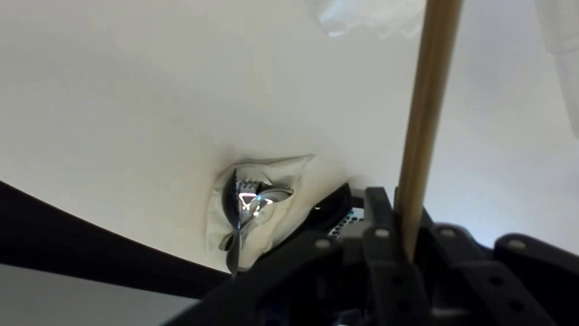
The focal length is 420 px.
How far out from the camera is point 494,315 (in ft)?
0.28

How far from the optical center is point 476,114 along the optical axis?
16.65 inches

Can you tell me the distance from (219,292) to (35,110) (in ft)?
1.23

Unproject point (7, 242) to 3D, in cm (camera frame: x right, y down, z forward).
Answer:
(-117.4, 33.1, 182.5)

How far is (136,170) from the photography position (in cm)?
46.3

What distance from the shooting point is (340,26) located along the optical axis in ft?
1.13

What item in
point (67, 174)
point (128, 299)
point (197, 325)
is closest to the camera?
point (197, 325)

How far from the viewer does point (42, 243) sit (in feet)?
6.05

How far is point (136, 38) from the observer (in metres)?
0.35

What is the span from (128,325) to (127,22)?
1.93 meters

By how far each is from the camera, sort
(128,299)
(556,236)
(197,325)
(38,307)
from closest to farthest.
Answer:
(197,325), (556,236), (38,307), (128,299)

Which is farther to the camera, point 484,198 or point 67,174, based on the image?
point 484,198

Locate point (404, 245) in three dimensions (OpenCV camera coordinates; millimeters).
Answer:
(36, 26, 131)

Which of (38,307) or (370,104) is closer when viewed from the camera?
(370,104)

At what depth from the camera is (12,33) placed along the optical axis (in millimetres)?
342

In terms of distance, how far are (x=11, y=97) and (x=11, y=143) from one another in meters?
0.06

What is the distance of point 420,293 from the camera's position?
9.2cm

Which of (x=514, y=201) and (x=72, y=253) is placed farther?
(x=72, y=253)

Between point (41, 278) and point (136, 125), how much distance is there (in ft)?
5.97

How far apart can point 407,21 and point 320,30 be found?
0.07 metres

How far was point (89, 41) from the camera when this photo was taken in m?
0.35

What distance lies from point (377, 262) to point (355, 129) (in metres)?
0.33

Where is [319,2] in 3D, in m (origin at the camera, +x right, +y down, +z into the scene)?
(0.023, -0.124, 0.328)
